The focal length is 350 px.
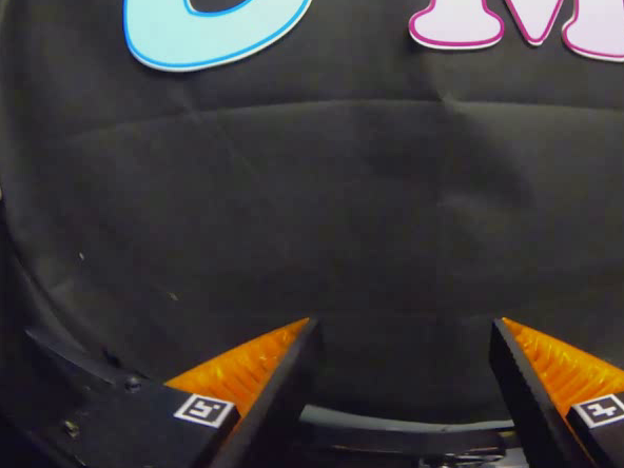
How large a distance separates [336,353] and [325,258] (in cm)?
24.6

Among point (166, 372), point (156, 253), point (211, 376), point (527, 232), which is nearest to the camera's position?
point (211, 376)

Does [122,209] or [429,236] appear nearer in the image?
[429,236]

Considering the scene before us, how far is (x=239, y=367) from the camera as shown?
120mm

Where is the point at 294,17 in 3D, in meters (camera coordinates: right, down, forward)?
(-0.040, -0.279, 0.325)

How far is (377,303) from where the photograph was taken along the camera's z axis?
1.756ft

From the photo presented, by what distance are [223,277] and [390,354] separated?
1.106ft

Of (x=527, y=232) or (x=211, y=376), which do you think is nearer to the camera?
(x=211, y=376)

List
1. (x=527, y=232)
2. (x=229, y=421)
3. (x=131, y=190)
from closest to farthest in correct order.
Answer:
(x=229, y=421) → (x=527, y=232) → (x=131, y=190)

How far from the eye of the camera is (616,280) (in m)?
0.459

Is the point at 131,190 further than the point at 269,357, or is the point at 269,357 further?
the point at 131,190

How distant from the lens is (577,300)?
1.618ft

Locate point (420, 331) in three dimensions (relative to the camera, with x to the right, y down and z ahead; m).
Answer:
(0.177, 0.199, 0.562)

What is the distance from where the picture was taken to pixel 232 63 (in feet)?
1.205

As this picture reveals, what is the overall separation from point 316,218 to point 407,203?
12.3 centimetres

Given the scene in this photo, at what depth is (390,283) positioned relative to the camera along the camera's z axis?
1.673 ft

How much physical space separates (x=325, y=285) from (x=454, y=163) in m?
0.281

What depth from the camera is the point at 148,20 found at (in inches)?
13.50

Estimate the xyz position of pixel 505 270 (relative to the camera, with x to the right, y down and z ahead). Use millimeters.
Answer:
(292, 72, 471)

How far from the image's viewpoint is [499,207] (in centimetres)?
41.7

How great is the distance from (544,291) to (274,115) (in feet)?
1.738

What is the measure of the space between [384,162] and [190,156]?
0.858ft

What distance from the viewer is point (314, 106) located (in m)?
0.384
